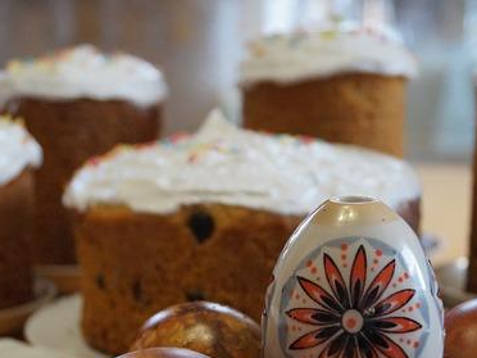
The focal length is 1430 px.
- depth diff the white plate seen at (x=460, y=294) - the ceramic decorated egg seen at (x=354, y=309): 23cm
- depth of the easter cake seen at (x=205, y=218): 58cm
- the white icing topping seen at (x=240, y=173) depth value: 59cm
- the surface at (x=307, y=50) camera range: 75cm
- the surface at (x=49, y=130)/the surface at (x=364, y=250) closer to camera: the surface at (x=364, y=250)
- the surface at (x=48, y=135) depth estimate: 76cm
- distance from the ceramic decorated egg seen at (x=354, y=309) to the white plate seen at (x=460, y=294): 24cm
